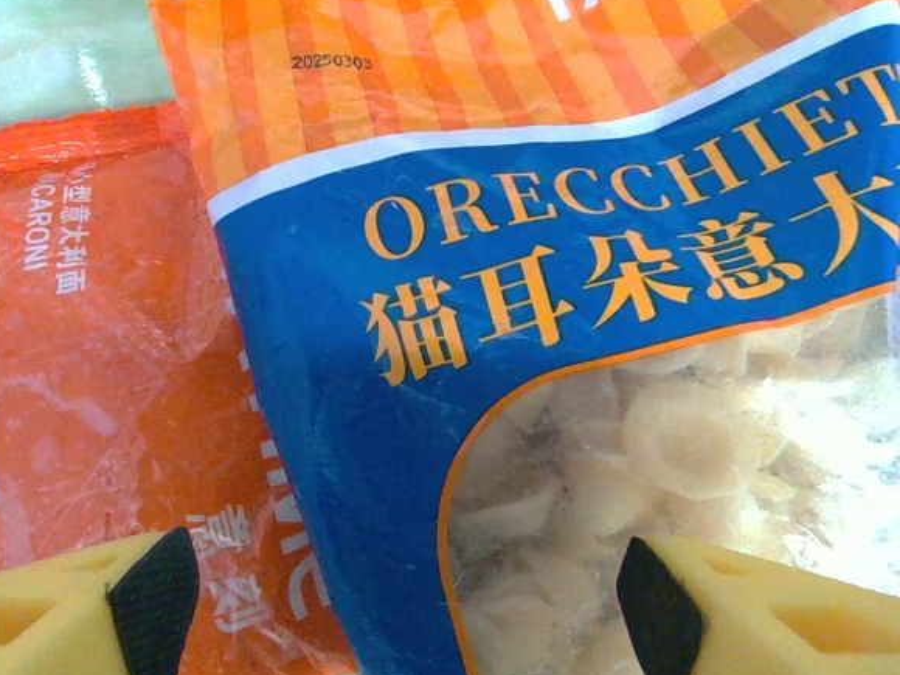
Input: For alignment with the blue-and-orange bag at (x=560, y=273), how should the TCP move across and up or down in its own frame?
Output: right by 2.4 cm, then up by 3.3 cm
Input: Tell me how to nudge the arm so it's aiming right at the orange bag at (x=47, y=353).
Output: left by 7.4 cm, then up by 1.0 cm
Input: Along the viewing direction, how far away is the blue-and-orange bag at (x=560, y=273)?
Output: ~9.9 cm
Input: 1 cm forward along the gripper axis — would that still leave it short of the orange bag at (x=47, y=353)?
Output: yep
